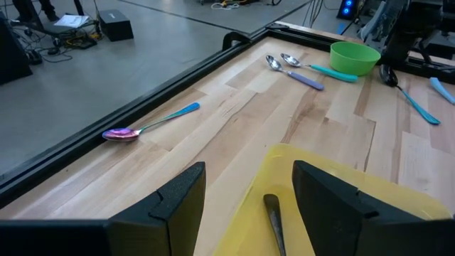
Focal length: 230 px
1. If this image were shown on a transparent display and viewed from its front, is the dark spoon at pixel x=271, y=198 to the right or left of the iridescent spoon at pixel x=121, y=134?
right
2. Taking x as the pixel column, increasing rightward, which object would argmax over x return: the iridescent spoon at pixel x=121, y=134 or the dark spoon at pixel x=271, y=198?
the dark spoon
